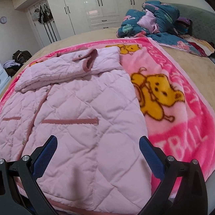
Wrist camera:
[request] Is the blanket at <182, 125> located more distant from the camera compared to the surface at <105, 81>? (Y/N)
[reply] N.
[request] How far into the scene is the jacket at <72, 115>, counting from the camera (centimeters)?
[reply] 21.0 cm.
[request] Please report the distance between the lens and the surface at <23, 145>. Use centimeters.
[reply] 17.4 cm.
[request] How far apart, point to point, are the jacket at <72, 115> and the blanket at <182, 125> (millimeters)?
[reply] 234 mm.
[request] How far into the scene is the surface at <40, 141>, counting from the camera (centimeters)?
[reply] 17.3 cm.
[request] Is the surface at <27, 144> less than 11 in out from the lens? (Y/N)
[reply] Y.
